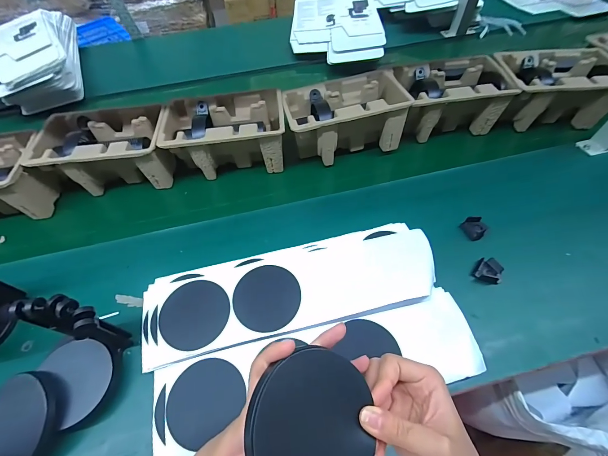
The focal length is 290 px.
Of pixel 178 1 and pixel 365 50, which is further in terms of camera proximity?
pixel 178 1

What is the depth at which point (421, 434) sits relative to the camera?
0.684 ft

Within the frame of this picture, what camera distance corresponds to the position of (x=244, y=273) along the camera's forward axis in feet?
1.432

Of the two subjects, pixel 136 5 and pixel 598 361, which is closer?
pixel 598 361

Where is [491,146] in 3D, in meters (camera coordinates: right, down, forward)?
(0.428, -0.186, 0.669)

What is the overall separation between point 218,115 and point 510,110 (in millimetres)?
594

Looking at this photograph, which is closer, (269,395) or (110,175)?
(269,395)

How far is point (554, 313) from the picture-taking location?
1.409 ft

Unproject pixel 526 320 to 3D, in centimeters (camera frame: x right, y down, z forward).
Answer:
(31.5, 13.1, 41.9)

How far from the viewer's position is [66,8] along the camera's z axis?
4.650ft

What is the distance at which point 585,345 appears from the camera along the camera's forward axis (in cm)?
39.4

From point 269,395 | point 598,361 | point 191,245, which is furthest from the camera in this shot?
point 598,361

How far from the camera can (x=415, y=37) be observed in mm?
947

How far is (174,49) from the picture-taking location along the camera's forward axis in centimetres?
98.4

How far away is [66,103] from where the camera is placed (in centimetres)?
75.9

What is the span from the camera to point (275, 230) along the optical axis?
52.9 cm

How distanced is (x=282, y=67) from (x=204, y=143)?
527mm

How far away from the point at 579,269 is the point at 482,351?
0.273m

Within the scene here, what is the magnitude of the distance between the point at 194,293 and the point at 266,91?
1.369 feet

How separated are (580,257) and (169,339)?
66.9 centimetres

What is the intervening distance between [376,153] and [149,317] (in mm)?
517

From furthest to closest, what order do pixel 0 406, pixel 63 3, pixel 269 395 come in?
pixel 63 3, pixel 0 406, pixel 269 395

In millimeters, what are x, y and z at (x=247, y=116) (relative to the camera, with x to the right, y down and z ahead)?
(-118, -230, 592)
